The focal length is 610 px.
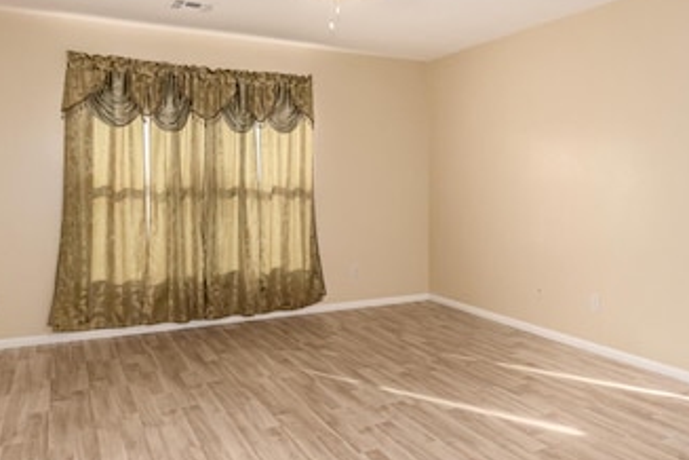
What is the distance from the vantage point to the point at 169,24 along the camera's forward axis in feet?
18.3

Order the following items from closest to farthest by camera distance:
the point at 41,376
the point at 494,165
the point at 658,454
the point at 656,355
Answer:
the point at 658,454
the point at 656,355
the point at 41,376
the point at 494,165

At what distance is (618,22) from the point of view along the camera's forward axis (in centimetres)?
415

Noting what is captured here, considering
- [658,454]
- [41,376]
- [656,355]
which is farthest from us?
[41,376]

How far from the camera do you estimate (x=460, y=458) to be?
9.76ft

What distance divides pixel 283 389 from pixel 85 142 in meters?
2.85

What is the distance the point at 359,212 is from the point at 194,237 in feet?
5.45

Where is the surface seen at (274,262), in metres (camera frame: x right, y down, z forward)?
(-0.62, 0.30, 6.22)

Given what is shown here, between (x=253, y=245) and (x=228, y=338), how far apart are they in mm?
942

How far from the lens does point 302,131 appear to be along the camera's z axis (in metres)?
6.22

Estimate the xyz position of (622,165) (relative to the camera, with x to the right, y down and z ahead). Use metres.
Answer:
(2.06, -0.47, 4.20)

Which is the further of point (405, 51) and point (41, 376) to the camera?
point (405, 51)

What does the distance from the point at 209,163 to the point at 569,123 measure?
3.26m

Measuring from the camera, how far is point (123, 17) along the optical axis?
17.8 feet

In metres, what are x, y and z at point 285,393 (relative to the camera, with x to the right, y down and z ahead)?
(-0.33, 1.01, 4.08)

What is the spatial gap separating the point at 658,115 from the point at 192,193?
4039 mm

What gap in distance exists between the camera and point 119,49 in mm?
5630

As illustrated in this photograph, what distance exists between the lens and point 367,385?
4.15 metres

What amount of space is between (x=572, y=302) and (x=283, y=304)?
2.82 m

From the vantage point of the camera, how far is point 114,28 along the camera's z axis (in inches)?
221

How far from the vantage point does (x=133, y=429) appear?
365 cm

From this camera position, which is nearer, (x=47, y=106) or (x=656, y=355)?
(x=656, y=355)

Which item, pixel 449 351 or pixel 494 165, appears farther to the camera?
pixel 494 165
